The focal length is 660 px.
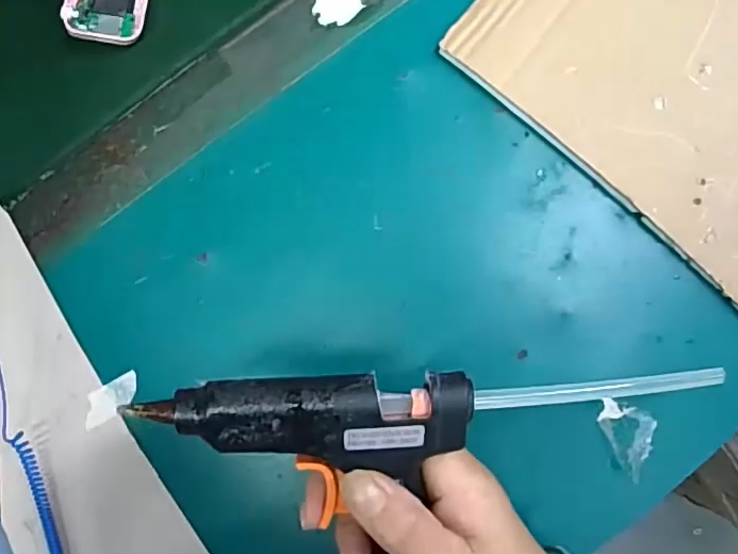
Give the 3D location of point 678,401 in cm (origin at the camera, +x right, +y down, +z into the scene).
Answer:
(16.8, 7.0, 32.0)

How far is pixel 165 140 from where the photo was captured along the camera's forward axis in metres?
0.35

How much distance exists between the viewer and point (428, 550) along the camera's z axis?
9.23 inches

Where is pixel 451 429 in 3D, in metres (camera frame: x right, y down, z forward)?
(0.032, 0.057, 0.241)

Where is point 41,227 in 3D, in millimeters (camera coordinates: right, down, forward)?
(-190, -26, 347)

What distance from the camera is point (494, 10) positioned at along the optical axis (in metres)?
0.34

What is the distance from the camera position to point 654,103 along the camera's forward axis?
1.068 ft

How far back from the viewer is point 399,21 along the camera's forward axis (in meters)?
0.34

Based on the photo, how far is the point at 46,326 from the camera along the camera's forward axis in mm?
344

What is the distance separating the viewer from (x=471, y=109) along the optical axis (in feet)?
1.11

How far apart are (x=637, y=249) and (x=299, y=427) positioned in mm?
205

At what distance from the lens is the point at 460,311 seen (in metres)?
0.33

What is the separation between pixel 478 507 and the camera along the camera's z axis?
0.25 metres
